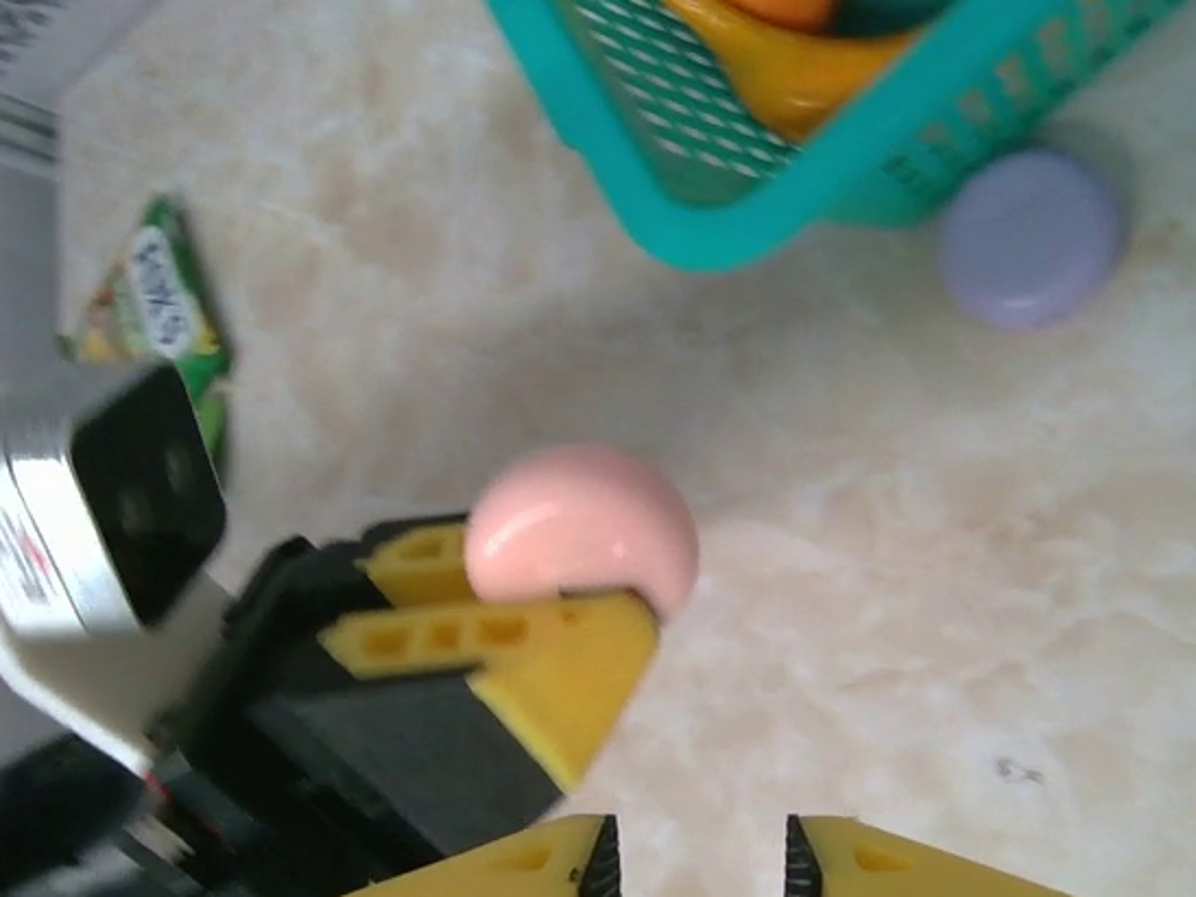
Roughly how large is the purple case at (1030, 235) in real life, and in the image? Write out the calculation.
True size ≈ 4.7 cm
Edge pixels: (969, 181), (1094, 291)
Size in the image = √((1094 - 969)² + (291 - 181)²) = 167 px
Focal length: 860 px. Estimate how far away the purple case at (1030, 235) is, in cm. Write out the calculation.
Depth = focal length × true size / size in the image = 860 × 4.7 / 167 = 24.2 cm
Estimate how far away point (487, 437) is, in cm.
37.7
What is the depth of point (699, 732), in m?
0.310
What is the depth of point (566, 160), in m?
0.357
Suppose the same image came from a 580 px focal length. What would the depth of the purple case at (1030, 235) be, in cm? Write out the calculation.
Depth = focal length × true size / size in the image = 580 × 4.7 / 167 = 16.3 cm
